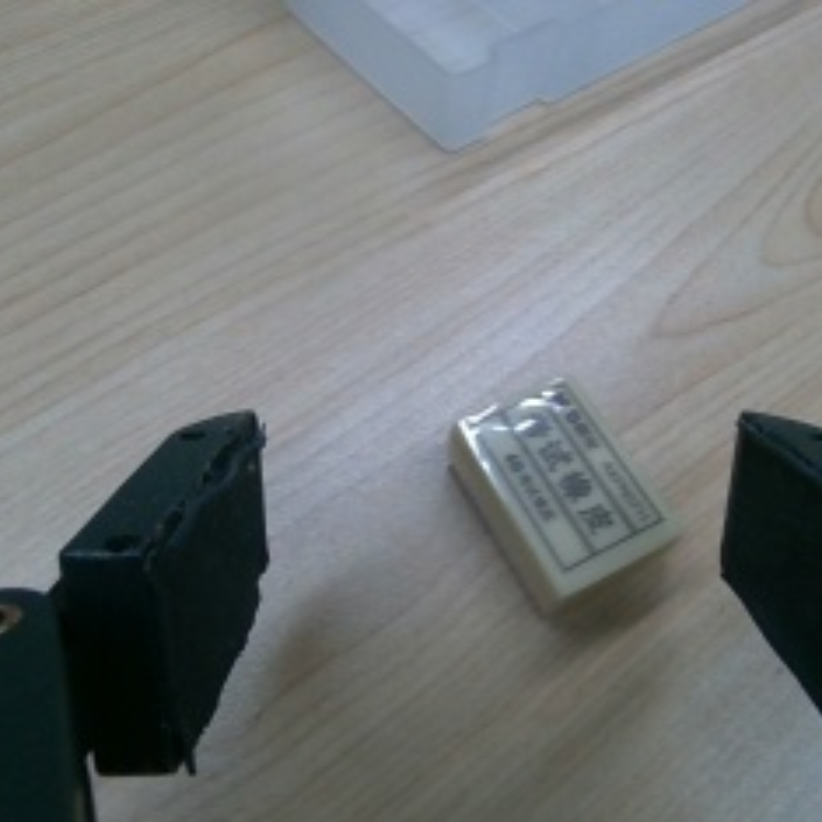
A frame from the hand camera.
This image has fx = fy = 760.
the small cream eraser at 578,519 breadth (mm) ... 24
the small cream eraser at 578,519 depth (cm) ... 11.6
